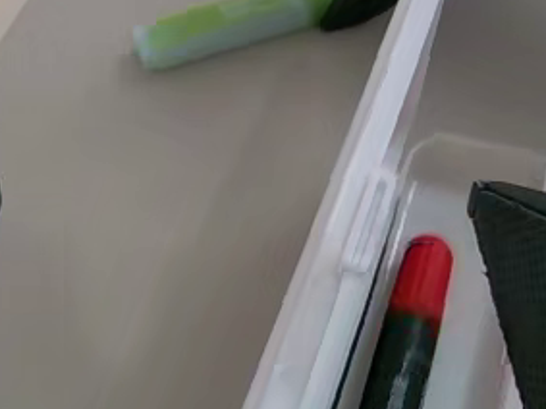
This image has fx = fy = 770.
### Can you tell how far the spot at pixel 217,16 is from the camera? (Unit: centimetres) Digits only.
32.2

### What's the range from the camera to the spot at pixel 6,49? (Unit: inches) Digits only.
13.8

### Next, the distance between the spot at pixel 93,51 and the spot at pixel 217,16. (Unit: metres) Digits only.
0.064

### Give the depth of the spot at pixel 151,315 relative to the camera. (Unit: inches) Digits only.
10.6

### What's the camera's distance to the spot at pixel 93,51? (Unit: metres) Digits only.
0.345

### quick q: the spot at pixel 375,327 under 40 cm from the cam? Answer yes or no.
Yes.

